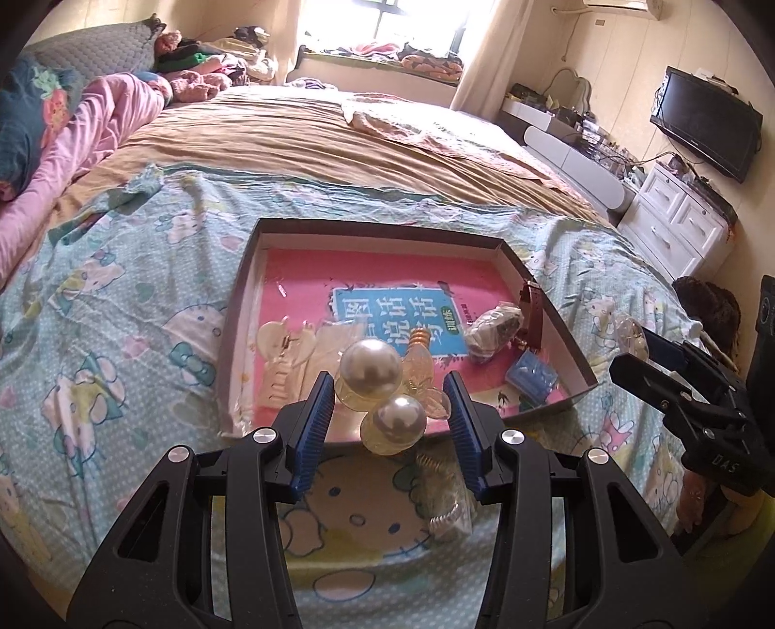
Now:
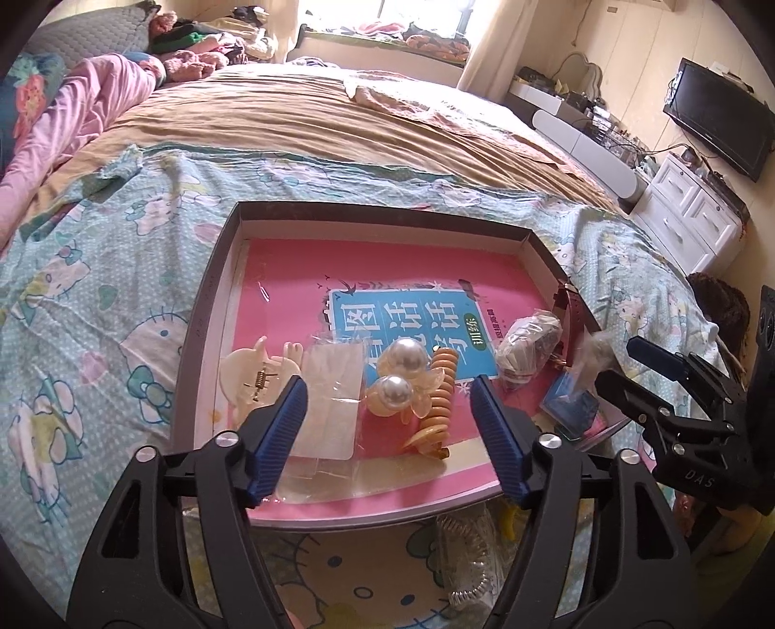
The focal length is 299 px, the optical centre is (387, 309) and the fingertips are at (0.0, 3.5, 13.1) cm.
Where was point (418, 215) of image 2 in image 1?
[406, 230]
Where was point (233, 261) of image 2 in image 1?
[255, 265]
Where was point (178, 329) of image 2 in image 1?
[212, 315]
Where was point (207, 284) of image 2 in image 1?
[238, 284]
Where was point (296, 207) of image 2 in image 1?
[305, 223]
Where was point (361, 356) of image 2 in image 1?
[359, 334]
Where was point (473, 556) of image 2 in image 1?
[447, 488]
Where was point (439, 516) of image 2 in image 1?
[418, 455]
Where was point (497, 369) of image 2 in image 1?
[466, 348]
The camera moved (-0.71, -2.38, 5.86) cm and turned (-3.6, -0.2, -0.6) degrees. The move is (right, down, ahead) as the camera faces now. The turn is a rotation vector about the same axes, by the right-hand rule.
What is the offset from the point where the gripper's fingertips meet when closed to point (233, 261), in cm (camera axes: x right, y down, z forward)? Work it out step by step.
Match in image 1: (255, 265)
Lens distortion: too large to triangulate
Depth ≈ 20.6 cm
Right of the camera ≈ -11.8 cm
Down from the camera ≈ -3.7 cm
From the fingertips = (right, down, depth) - fingertips = (-11.8, -3.7, 20.6) - (0.0, 3.5, 13.1) = (-11.8, -7.2, 7.5) cm
Would closing now pinch that exact spot? no
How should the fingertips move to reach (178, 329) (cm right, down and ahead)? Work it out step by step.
Match in image 1: (212, 315)
Lens distortion: too large to triangulate
Depth ≈ 16.6 cm
Right of the camera ≈ -14.1 cm
Down from the camera ≈ 1.4 cm
From the fingertips = (right, down, depth) - fingertips = (-14.1, 1.4, 16.6) - (0.0, 3.5, 13.1) = (-14.1, -2.1, 3.5) cm
Would closing now pinch that exact spot? no
